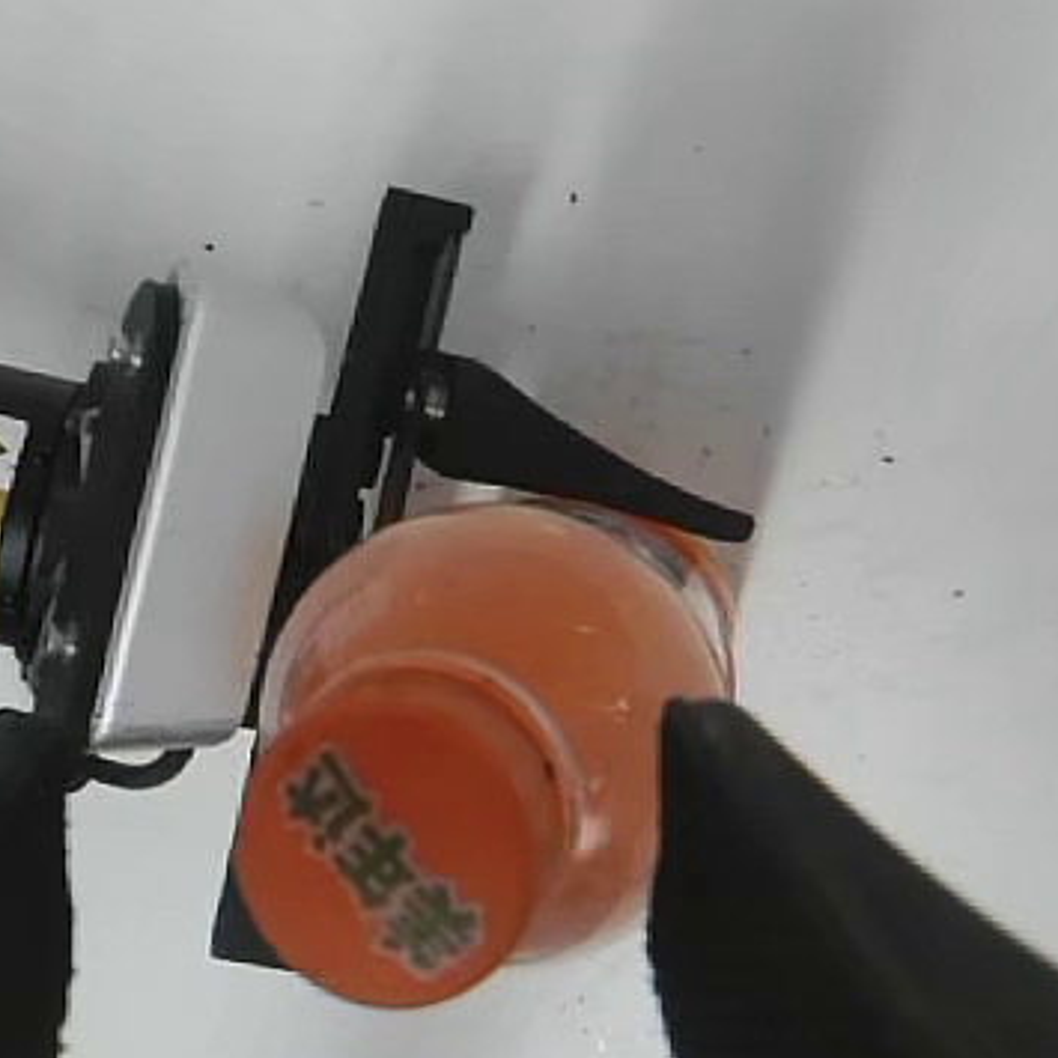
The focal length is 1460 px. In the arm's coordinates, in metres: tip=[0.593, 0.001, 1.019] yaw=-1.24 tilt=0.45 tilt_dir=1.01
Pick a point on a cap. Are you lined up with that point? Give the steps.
Cap: at (409, 859)
Going straight down, the gripper lands at: (395, 786)
Gap right in the image ≈ 0.001 m
Gap up in the image ≈ -0.007 m
Image right, in the arm's axes = (cos(yaw), sin(yaw)) = (cos(-1.24), sin(-1.24)) = (0.325, -0.946)
Image up, in the arm's axes = (-sin(yaw), cos(yaw)) = (0.946, 0.325)
Move = gap right × image right + gap up × image up = 0.001 × (0.325, -0.946) + (-0.007) × (0.946, 0.325) = (-0.006, -0.003) m
Goal = tip + move = (0.593, 0.001) + (-0.006, -0.003) = (0.587, -0.002) m
Length of the move = √((-0.006)² + (-0.003)²) = 0.007 m
Lined up (within 0.02 m)? 0.007 < 0.02, so yes
